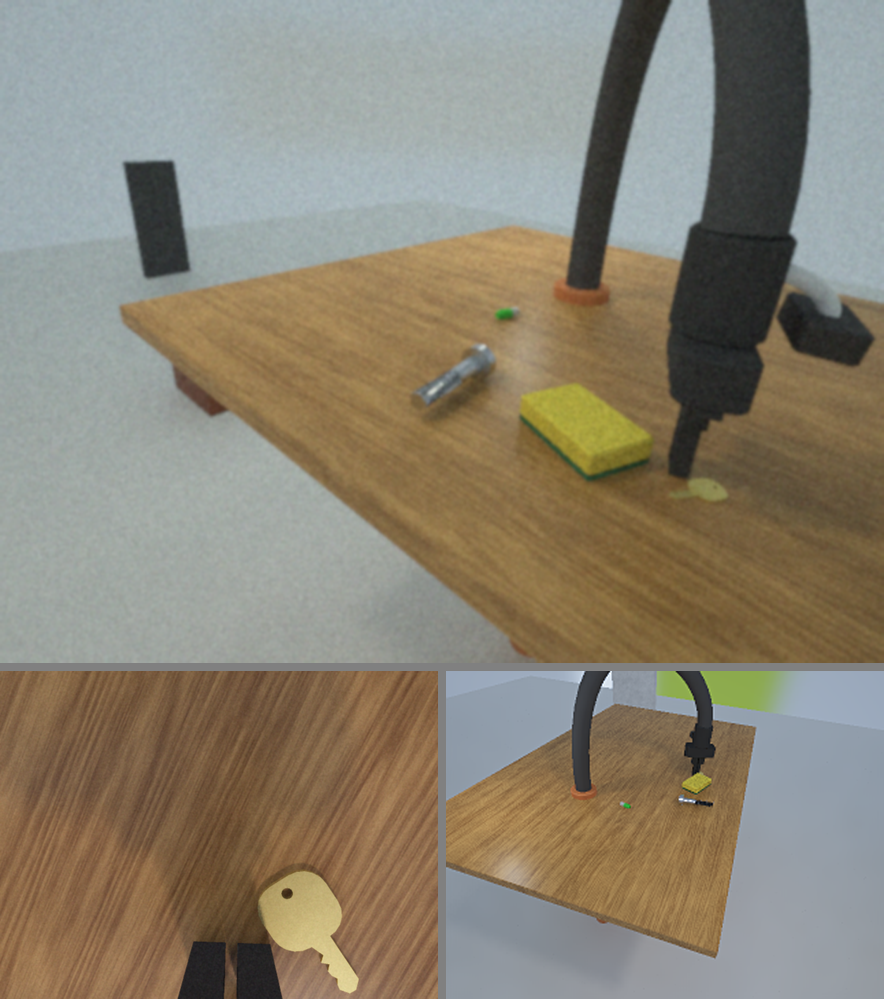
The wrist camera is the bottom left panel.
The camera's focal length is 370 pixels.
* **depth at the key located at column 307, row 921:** 13.1 centimeters
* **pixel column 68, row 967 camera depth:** 14.3 centimeters
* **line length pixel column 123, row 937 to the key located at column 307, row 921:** 6.8 centimeters
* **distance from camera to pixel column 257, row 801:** 12.9 centimeters
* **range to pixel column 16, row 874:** 14.0 centimeters
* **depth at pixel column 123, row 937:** 14.0 centimeters
